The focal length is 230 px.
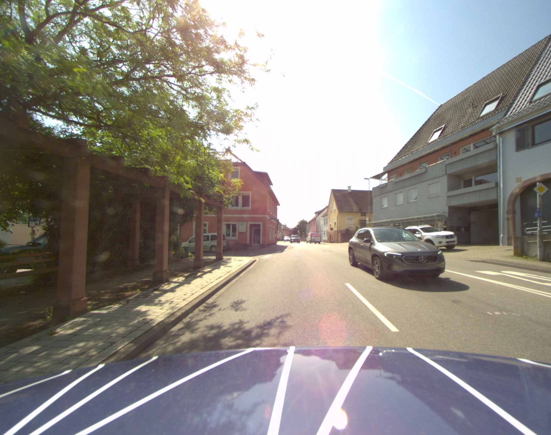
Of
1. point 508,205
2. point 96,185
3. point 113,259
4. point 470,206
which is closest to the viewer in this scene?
point 96,185

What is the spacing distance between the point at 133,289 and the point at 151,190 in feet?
8.84

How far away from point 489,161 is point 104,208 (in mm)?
21604

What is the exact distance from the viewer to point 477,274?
7640mm

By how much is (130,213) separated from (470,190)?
20.8m

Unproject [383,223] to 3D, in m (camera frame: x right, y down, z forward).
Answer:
(12.04, 0.65, 24.41)

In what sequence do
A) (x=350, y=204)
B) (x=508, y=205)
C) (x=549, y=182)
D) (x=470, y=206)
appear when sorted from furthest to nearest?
(x=350, y=204), (x=470, y=206), (x=508, y=205), (x=549, y=182)

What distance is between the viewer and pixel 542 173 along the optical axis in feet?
38.6

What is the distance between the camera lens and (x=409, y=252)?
6410 millimetres

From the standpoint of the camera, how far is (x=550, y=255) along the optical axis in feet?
27.7

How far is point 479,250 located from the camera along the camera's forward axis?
1373cm

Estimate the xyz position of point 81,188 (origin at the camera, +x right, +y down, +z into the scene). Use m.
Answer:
(-4.68, -0.68, 6.01)

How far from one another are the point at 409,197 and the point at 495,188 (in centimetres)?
785

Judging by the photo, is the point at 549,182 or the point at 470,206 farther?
the point at 470,206

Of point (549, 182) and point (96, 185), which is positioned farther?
point (549, 182)

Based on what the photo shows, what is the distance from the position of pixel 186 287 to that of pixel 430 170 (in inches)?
852

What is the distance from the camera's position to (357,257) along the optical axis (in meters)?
8.14

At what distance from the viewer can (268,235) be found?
23.6m

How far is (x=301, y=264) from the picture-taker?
11.1 metres

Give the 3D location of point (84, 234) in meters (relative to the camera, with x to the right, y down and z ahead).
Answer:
(-5.84, 0.56, 7.52)

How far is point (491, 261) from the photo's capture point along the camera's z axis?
9.79m

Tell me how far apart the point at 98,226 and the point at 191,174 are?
5022 millimetres

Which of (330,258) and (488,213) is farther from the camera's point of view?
(488,213)
